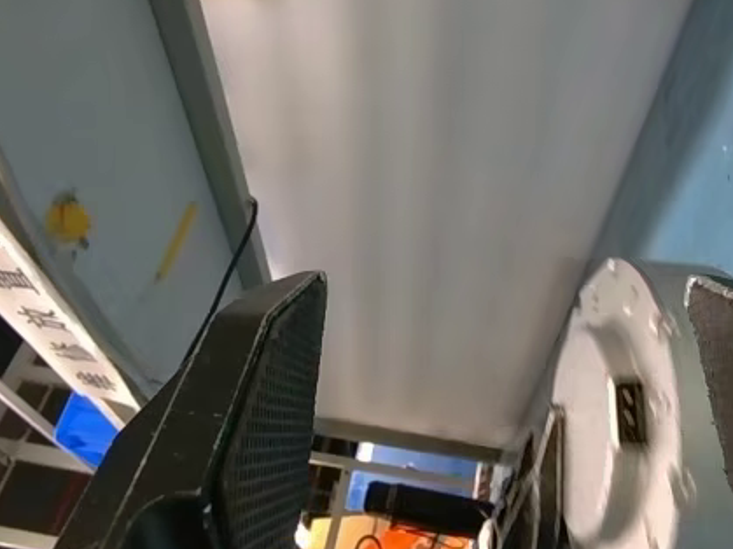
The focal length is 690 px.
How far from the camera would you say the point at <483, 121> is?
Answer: About 0.717 metres
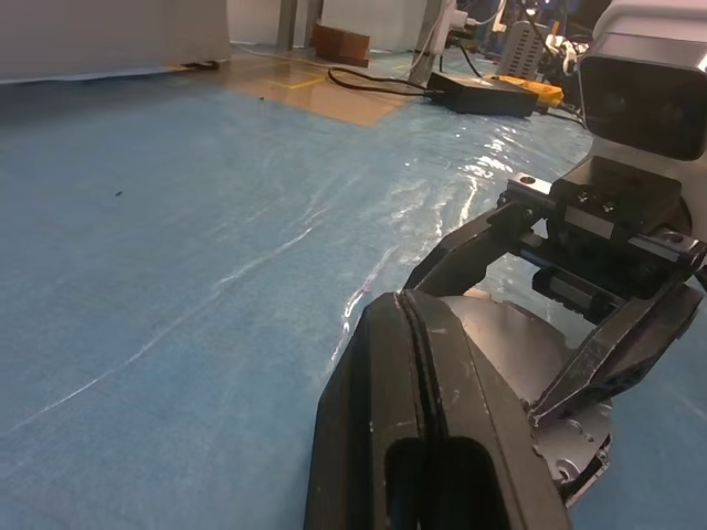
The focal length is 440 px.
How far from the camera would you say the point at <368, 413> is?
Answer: About 0.061 metres
